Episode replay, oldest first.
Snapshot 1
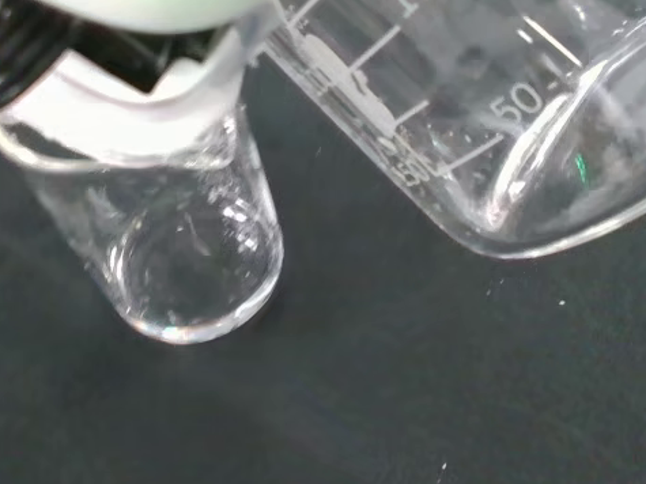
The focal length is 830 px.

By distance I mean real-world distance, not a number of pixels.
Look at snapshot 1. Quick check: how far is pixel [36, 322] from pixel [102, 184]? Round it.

~9 cm

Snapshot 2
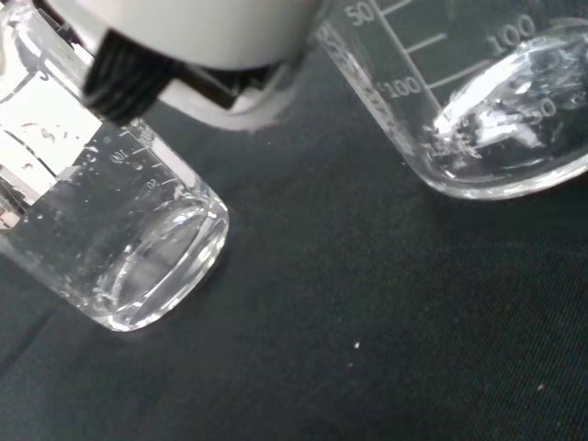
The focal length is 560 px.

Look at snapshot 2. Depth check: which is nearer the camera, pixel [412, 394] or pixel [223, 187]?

Looks like pixel [412, 394].

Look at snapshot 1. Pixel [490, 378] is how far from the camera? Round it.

I'd say 26 cm.

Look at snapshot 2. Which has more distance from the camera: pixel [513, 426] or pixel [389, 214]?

Farther: pixel [389, 214]

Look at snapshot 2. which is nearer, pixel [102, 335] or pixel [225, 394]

Looks like pixel [225, 394].

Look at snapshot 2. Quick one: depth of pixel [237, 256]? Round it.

Roughly 19 cm.

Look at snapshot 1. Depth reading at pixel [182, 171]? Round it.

That's 23 cm.

